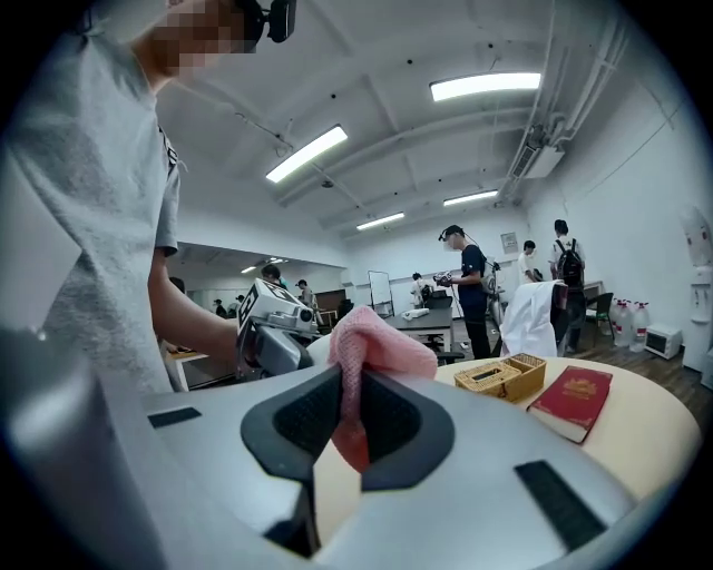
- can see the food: no
- the point at <214, 182> distance from viewpoint: 2.2 meters
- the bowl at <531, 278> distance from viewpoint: no bowl in this image
- the point at <409, 219> depth: 4.7 meters
- depth at the pink cloth at <373, 347>: 0.1 meters
